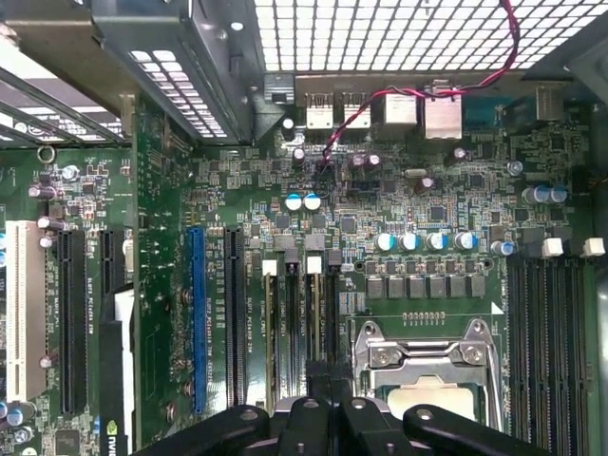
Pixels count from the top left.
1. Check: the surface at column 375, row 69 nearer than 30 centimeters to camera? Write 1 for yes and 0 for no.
1
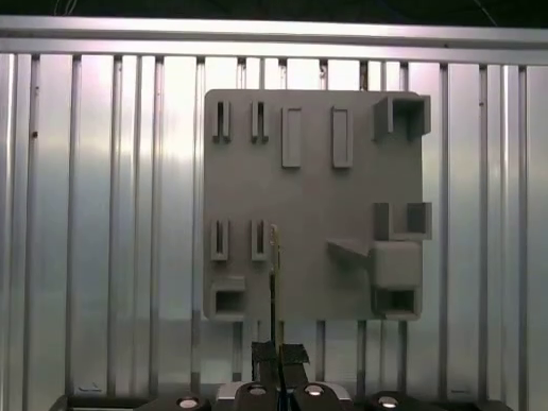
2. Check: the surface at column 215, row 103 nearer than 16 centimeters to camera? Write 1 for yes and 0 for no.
0
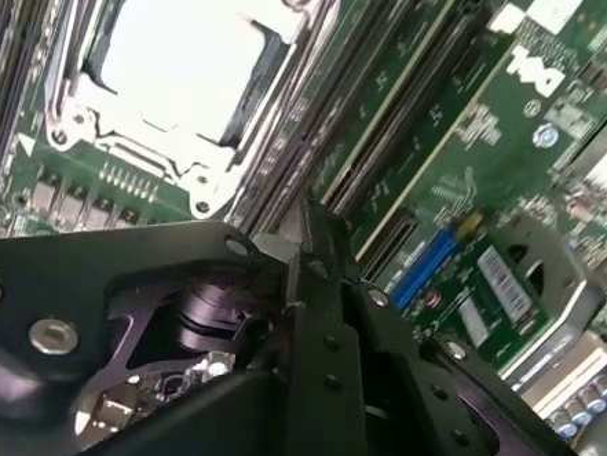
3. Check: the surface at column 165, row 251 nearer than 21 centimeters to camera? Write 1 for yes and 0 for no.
1
